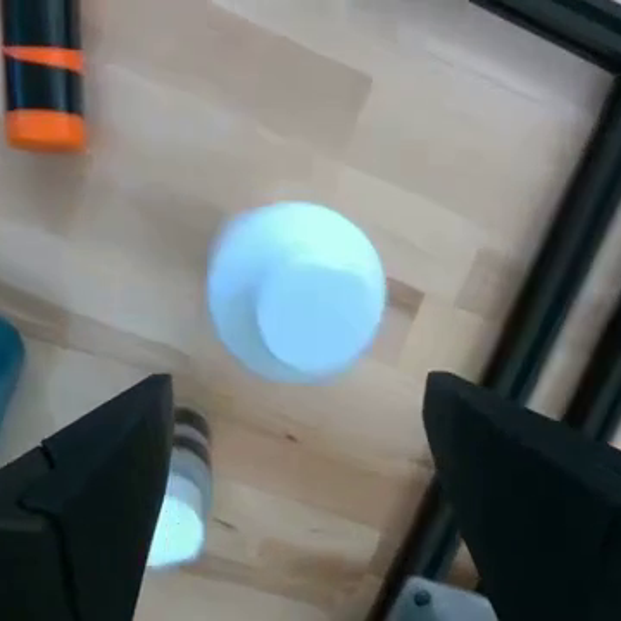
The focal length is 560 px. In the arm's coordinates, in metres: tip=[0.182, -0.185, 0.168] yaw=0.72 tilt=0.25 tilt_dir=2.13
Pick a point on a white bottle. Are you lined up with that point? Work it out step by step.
White bottle: pixel (294, 261)
Spot straight below the gripper: (304, 378)
Gap right in the image ≈ -0.002 m
Gap up in the image ≈ 0.026 m
Image right, in the arm's axes = (cos(yaw), sin(yaw)) = (cos(0.72), sin(0.72)) = (0.752, 0.659)
Image up, in the arm's axes = (-sin(yaw), cos(yaw)) = (-0.659, 0.752)
Move = gap right · image right + gap up · image up = -0.002 · (0.752, 0.659) + 0.026 · (-0.659, 0.752) = (-0.019, 0.018) m
Goal = tip + move = (0.182, -0.185) + (-0.019, 0.018) = (0.163, -0.167) m
Length of the move = √((-0.019)² + 0.018²) = 0.026 m
Lined up (within 0.02 m)? 0.026 ≥ 0.02, so no
